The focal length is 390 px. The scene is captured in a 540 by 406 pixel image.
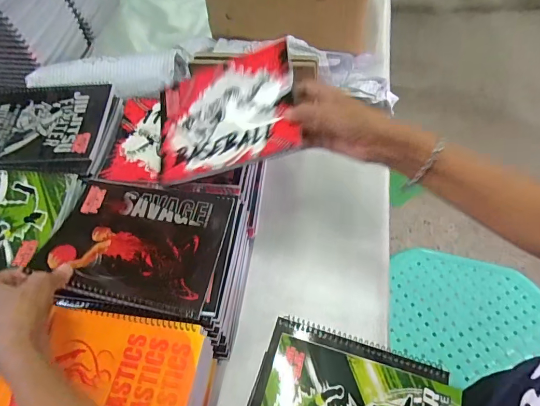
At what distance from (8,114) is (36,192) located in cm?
16.6

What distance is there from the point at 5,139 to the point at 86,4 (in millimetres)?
355

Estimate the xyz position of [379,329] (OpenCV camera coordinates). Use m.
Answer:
(0.131, 0.151, 0.470)

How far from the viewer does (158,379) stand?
0.38 m

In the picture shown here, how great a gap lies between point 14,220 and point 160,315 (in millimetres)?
241

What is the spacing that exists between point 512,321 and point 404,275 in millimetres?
194

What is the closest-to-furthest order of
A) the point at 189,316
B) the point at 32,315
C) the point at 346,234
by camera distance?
the point at 32,315, the point at 189,316, the point at 346,234

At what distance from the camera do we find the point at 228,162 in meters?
0.47

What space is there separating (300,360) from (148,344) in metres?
0.17

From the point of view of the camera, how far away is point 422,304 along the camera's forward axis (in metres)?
0.73

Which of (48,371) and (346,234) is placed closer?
(48,371)

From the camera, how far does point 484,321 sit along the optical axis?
2.312 ft

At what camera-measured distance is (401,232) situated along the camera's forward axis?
54.92 inches

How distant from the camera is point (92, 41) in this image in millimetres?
796

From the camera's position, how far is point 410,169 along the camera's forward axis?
15.41 inches

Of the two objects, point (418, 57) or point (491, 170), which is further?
point (418, 57)

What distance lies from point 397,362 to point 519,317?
0.41 m

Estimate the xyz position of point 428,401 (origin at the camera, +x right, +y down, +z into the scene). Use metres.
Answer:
(0.165, 0.205, 0.408)

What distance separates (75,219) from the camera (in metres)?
0.48

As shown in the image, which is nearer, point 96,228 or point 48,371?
point 48,371

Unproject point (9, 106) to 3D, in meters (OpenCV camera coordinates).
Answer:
(-0.395, -0.147, 0.597)

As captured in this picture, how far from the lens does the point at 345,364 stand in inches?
17.14

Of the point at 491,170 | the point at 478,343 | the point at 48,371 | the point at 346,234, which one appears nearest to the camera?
the point at 48,371
